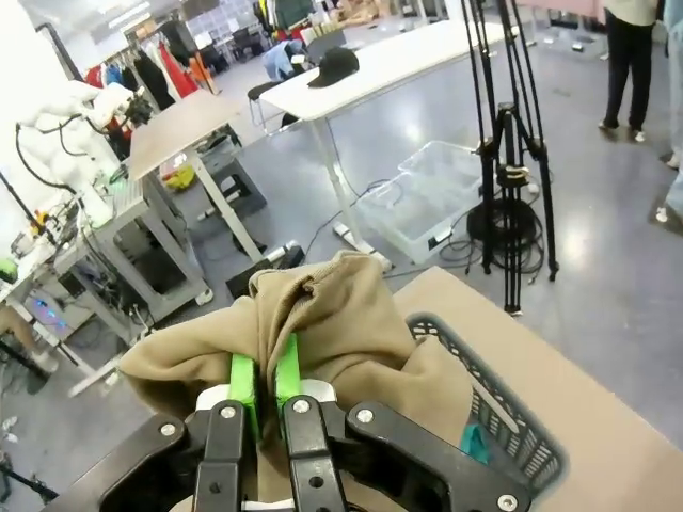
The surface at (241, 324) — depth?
13.8 centimeters
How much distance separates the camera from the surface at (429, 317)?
38.6 centimeters
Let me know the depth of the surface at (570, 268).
152.2 centimeters
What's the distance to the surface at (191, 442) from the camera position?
9.2 centimeters
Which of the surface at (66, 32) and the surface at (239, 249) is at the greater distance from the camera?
The surface at (66, 32)
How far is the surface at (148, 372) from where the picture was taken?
13.1 centimeters
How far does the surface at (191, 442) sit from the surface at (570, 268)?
178.3 centimeters
